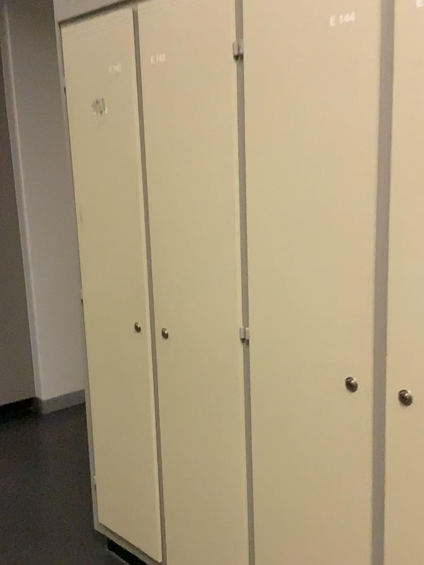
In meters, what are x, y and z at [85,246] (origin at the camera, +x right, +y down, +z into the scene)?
(-0.40, -0.11, 2.19)

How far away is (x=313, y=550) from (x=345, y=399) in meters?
0.43

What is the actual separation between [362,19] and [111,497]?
1760 millimetres

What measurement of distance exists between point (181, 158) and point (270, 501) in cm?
93

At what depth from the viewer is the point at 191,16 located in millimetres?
1762

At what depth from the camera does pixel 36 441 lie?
3567mm

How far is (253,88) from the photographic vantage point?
1.63 m

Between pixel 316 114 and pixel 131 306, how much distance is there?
3.02ft

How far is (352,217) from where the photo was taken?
1.49 metres

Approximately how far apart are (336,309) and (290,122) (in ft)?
1.41

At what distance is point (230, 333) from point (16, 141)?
2.47 m

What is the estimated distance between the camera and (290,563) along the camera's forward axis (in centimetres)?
178

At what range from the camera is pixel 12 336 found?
3.99 meters

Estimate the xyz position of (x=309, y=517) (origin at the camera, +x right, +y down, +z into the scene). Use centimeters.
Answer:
(24, 58, 171)

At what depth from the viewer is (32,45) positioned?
3.79 meters

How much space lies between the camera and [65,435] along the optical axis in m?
3.63

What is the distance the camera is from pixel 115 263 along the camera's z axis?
2166mm

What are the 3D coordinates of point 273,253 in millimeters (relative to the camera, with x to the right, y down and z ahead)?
(146, -68, 1668)
